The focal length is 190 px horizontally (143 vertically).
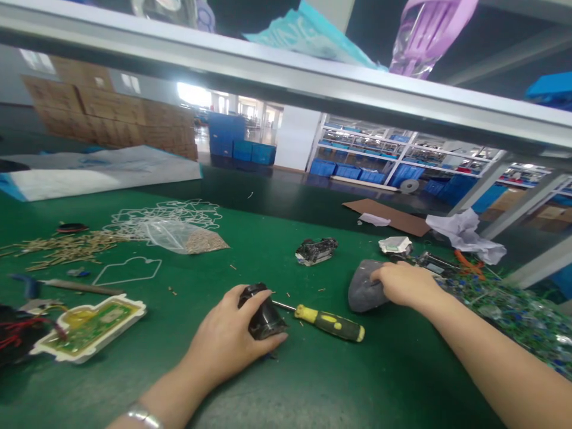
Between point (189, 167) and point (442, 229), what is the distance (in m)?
1.06

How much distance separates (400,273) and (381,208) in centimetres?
69.6

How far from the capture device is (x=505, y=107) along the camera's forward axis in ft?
0.76

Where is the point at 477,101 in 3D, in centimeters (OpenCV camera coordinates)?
(27.2, -21.4, 23.6)

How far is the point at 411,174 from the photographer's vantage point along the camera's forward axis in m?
3.95

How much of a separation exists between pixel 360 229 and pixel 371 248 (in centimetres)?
15.3

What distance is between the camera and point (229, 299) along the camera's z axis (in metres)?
0.27

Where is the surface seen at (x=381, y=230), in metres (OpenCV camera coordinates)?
(0.370, 0.083, 0.688)

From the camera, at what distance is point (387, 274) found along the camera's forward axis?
271 millimetres

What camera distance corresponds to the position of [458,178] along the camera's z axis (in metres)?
3.62

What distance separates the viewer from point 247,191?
3891mm

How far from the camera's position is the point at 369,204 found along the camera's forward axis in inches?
35.35

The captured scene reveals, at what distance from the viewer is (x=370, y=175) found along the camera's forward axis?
13.478 ft

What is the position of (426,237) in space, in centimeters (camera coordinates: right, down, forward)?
(57.0, 12.6, 69.7)

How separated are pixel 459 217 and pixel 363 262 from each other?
49.0 cm

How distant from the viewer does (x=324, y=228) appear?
0.65 m
